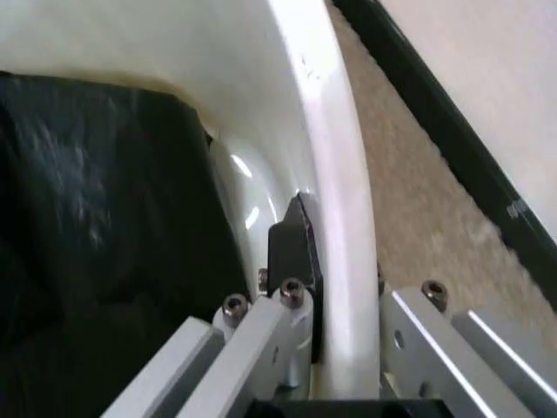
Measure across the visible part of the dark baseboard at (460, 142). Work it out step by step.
Real size ≈ 4.3 cm
Opposite edges: (443, 156), (474, 133)
Size in the image = √((474 - 443)² + (156 - 133)²) = 39 px
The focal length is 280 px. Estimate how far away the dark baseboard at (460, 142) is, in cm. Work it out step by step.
Depth = focal length × real size / size in the image = 280 × 4.3 / 39 = 30.9 cm
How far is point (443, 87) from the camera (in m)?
0.30
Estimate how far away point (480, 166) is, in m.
0.32
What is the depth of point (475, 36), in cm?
24.5
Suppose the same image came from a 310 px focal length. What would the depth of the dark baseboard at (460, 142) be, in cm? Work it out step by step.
Depth = focal length × real size / size in the image = 310 × 4.3 / 39 = 34.2 cm
